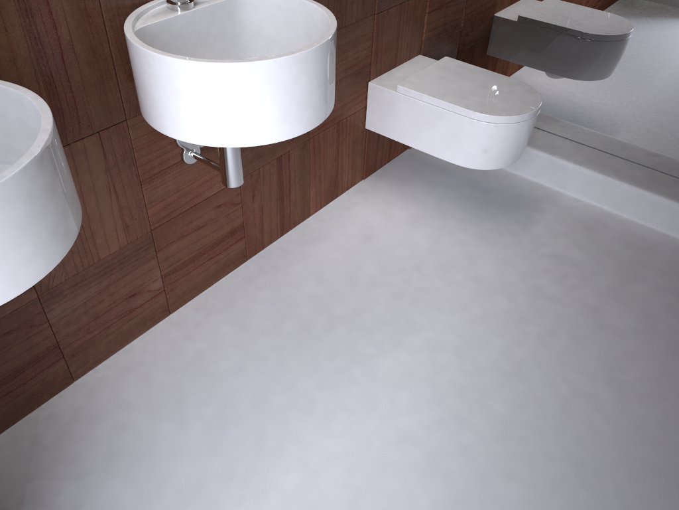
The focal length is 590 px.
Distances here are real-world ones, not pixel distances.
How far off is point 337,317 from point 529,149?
1.10 meters

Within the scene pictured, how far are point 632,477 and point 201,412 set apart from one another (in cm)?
106

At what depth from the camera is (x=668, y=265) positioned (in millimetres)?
1979

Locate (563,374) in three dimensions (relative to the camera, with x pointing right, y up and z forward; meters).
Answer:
(0.62, -0.33, 1.62)

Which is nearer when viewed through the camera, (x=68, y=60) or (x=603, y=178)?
(x=68, y=60)

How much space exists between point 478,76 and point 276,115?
1.17m

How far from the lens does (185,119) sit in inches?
43.0

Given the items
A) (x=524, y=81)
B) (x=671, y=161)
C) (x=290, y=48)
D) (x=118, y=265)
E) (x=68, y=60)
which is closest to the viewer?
(x=68, y=60)

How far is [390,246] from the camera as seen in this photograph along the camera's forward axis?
201cm

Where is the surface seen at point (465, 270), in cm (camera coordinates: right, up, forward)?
(41, -5, 193)

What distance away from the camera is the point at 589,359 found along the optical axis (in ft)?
5.45

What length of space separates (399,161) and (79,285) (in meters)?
1.41

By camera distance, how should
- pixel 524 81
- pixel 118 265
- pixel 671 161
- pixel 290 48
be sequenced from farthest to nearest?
1. pixel 524 81
2. pixel 671 161
3. pixel 118 265
4. pixel 290 48

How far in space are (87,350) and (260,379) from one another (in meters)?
0.46

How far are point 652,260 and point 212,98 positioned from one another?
163 centimetres

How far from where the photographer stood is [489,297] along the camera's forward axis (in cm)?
184

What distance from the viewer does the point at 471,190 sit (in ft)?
7.47

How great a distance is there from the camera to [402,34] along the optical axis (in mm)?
2066

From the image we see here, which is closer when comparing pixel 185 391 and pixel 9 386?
pixel 9 386

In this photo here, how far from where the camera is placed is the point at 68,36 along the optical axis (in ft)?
3.71

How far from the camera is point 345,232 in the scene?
2057mm

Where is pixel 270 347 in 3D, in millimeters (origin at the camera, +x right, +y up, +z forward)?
(-195, -261, 1656)

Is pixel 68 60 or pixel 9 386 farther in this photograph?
pixel 9 386
